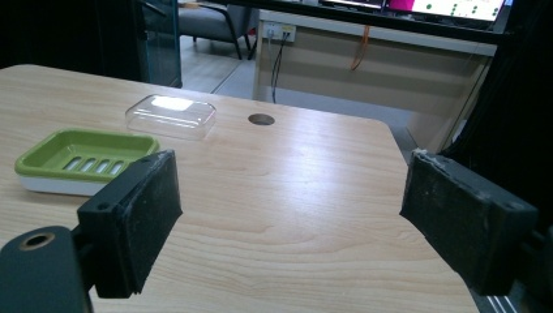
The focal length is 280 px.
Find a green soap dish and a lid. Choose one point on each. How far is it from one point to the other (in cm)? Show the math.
Green soap dish: at (76, 161), depth ≈ 34.5 cm
Lid: at (179, 118), depth ≈ 43.1 cm
Difference in the image plane ≈ 11.7 cm
Depth difference = 43.1 - 34.5 = 8.6 cm
Straight-line distance = √(difference in the image plane² + depth difference²) = √(11.7² + 8.6²) = 14.5 cm
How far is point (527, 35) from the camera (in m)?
0.968
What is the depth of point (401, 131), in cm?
210.5
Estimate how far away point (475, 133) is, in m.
1.201
